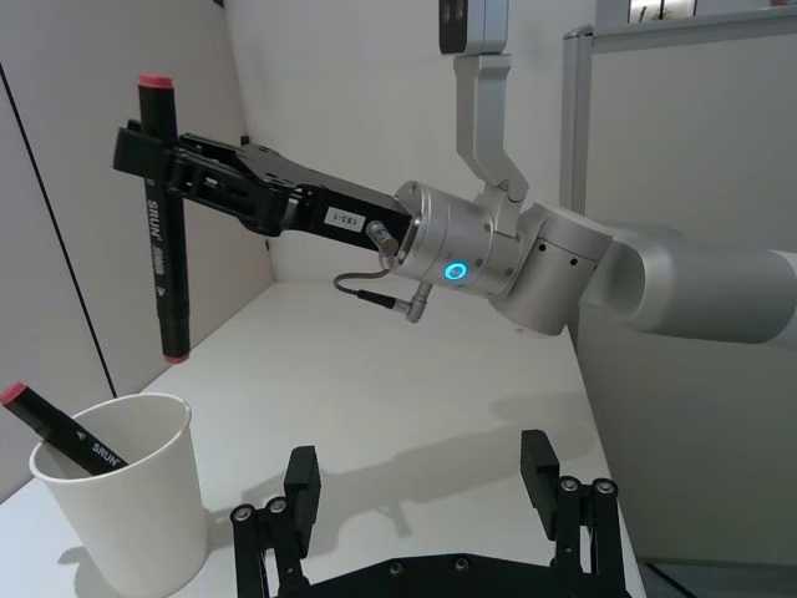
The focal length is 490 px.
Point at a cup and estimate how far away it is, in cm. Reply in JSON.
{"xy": [128, 500], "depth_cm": 27.8}
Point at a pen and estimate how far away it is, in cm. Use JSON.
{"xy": [163, 267], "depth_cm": 25.9}
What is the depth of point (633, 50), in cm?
64.0
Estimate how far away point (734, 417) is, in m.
0.799
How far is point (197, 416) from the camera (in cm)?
51.9
